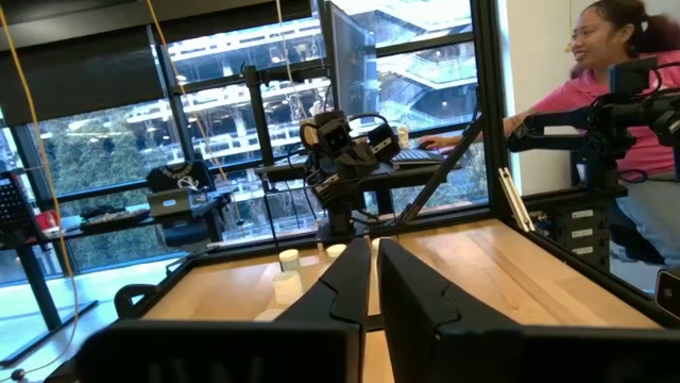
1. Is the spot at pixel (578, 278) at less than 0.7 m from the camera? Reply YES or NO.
YES
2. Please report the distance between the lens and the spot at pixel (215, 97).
2.93 m
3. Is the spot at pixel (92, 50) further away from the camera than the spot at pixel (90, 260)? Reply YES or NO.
NO
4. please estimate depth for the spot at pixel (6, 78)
2.67 m
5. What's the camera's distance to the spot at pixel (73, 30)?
2.66 m
